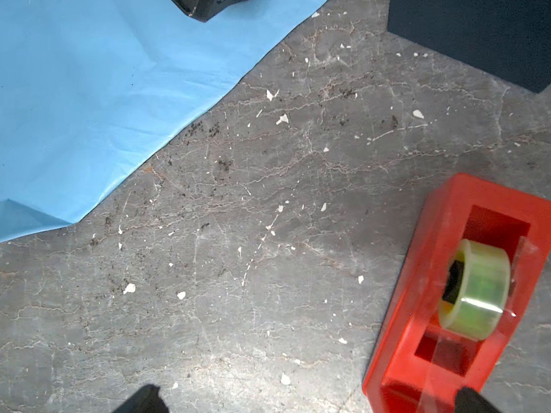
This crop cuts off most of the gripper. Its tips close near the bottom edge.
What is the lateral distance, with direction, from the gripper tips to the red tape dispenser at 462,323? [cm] right: 7.6 centimeters
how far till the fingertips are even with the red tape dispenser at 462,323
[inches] around 2.2 inches
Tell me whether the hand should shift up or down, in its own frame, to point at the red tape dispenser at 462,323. down
